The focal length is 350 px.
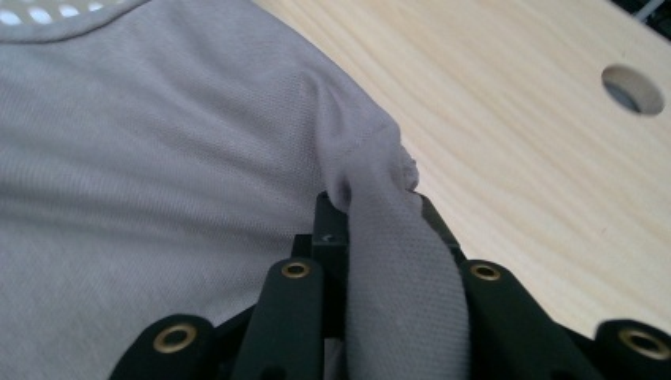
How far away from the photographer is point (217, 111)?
0.186m

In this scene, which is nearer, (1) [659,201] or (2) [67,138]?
(2) [67,138]

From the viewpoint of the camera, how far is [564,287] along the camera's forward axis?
181 mm

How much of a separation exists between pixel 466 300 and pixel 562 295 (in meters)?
0.149

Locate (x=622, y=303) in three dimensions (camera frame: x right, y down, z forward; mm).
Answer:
(153, 60, 182)

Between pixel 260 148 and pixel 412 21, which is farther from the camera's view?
pixel 412 21

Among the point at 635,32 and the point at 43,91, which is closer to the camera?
the point at 43,91

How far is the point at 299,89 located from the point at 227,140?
46 mm

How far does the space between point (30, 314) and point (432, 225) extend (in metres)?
0.155

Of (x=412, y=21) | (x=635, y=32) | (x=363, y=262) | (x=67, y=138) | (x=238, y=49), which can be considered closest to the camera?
(x=363, y=262)

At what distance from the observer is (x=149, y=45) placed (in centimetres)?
20.3

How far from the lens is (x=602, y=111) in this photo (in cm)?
24.3

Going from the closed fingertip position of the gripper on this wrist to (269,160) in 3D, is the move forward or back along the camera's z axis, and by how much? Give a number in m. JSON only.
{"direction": "forward", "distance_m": 0.064}

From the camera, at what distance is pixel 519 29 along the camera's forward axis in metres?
0.270

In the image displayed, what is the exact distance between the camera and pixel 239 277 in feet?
0.527

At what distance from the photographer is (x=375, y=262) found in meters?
0.070

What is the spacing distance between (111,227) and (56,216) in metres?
0.026

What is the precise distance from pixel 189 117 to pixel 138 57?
5.5 cm

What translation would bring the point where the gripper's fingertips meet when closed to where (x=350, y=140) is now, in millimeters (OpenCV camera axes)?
(-3, -25, 18)

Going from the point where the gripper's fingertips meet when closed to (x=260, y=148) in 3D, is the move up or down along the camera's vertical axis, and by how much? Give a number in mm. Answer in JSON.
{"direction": "up", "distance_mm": 28}

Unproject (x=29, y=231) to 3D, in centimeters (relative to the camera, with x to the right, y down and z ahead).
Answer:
(-13.8, 1.9, 15.4)

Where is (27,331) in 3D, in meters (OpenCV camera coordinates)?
(-0.116, 0.054, 0.129)

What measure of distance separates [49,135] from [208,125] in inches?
3.07

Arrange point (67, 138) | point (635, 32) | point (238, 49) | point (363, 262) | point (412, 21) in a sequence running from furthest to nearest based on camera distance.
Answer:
1. point (635, 32)
2. point (412, 21)
3. point (238, 49)
4. point (67, 138)
5. point (363, 262)

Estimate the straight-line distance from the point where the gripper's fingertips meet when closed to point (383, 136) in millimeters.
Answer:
32

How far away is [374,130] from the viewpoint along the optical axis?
13.3 centimetres

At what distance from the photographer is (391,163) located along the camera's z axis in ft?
0.364
